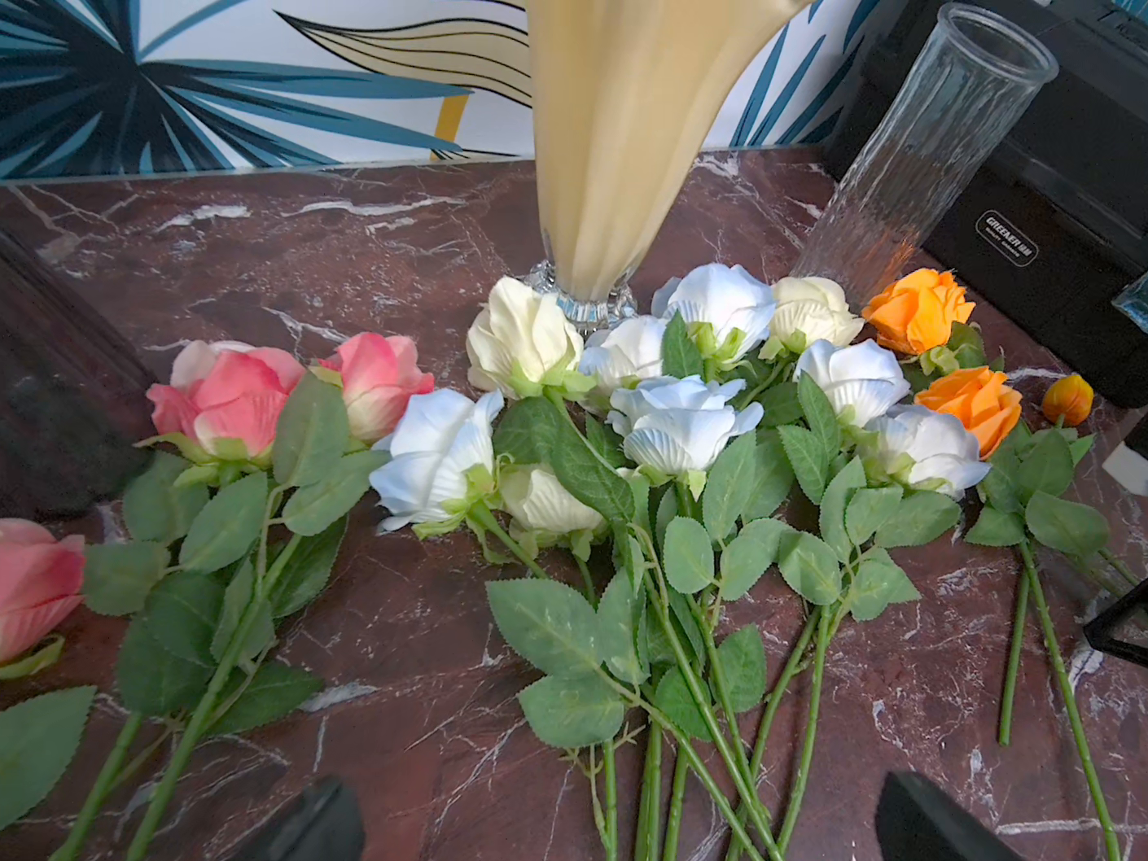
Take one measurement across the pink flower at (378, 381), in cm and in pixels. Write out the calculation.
Real span ≈ 4.5 cm
Edge pixels: (344, 400), (416, 361)
Span in the image = √((416 - 344)² + (400 - 361)²) = 82 px
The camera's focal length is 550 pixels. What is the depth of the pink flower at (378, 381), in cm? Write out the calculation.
Distance = focal length × real span / span in the image = 550 × 4.5 / 82 = 30.2 cm
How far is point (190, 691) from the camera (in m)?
0.243
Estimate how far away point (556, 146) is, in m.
0.283
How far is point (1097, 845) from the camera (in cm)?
31.5
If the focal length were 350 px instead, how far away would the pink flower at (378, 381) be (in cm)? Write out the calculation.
Distance = focal length × real span / span in the image = 350 × 4.5 / 82 = 19.2 cm
